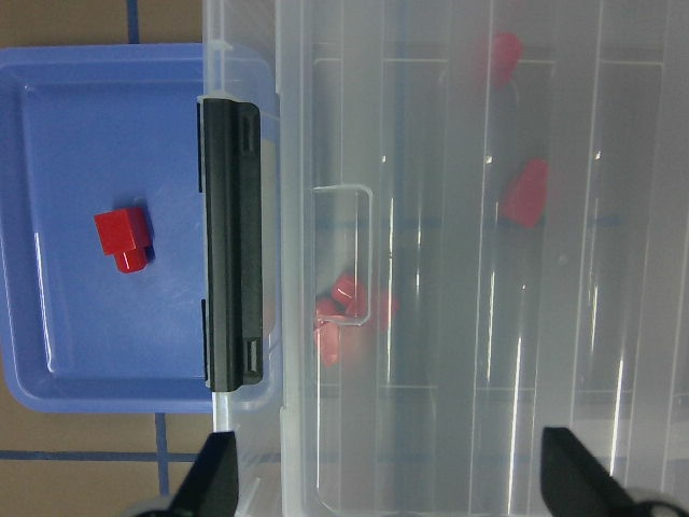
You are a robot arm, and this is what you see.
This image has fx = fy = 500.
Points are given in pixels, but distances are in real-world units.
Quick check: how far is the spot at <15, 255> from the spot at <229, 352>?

285 millimetres.

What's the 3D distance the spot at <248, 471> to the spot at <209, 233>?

156 millimetres.

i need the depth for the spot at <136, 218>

452 millimetres.

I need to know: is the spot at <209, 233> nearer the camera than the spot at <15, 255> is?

Yes.

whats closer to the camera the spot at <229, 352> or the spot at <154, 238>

The spot at <229, 352>.

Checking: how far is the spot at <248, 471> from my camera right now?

323 millimetres.

